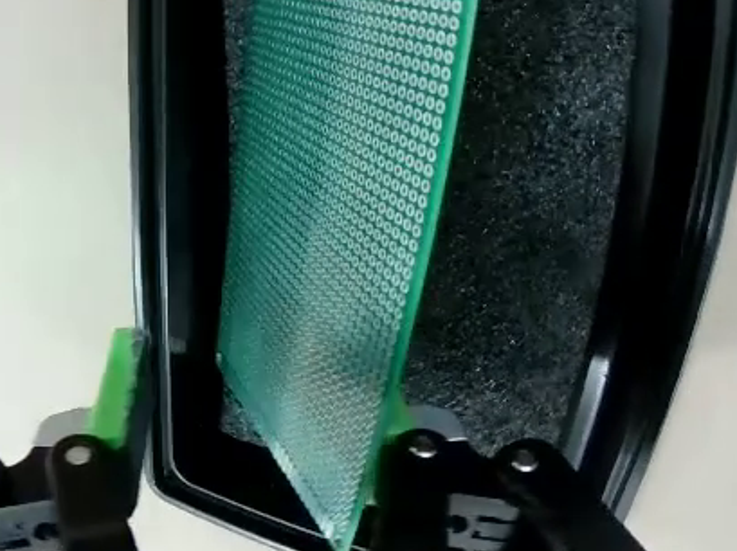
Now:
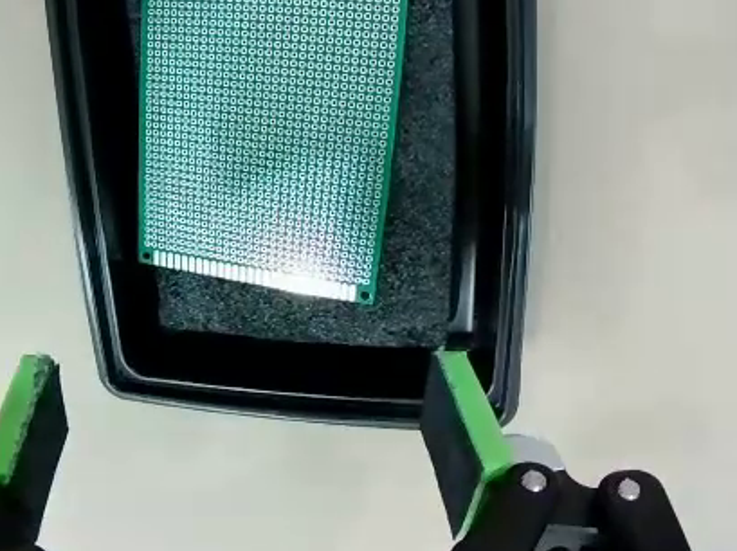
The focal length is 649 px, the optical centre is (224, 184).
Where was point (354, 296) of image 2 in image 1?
hidden
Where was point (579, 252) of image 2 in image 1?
[698, 451]
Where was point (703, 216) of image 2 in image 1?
out of view
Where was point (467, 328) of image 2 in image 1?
hidden
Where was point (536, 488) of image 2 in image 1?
on the gripper
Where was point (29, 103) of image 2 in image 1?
[113, 156]
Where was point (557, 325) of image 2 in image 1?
[652, 520]
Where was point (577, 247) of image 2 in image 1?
[698, 445]
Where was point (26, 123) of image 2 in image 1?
[107, 176]
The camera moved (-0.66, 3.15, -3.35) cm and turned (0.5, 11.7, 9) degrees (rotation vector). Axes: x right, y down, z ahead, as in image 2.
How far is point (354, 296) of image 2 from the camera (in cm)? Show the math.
In image 1: hidden, so can't triangulate
Estimated depth ≈ 20.0 cm
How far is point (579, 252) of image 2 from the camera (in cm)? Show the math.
In image 1: (698, 451)
Lens distortion: too large to triangulate
Estimated depth ≈ 18.4 cm
